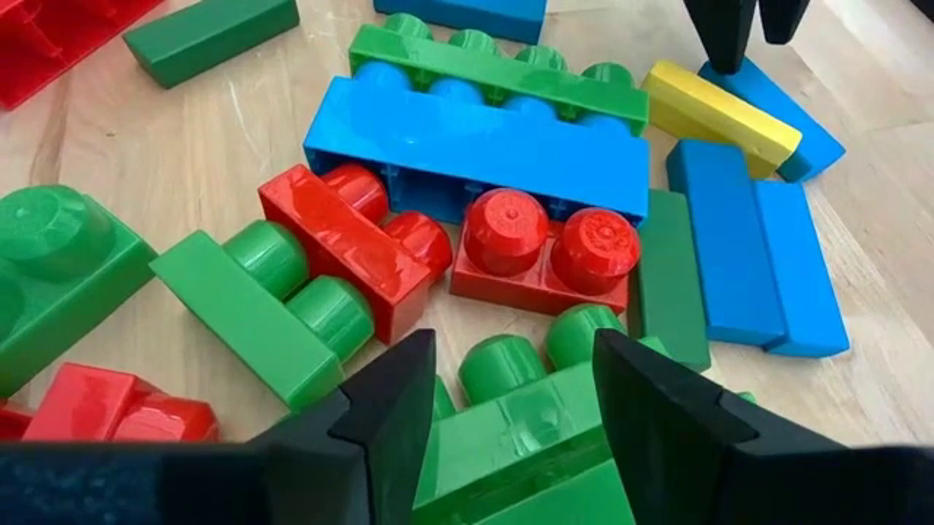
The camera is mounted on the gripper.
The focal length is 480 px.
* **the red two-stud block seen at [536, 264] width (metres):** 0.034
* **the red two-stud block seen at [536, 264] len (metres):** 0.057
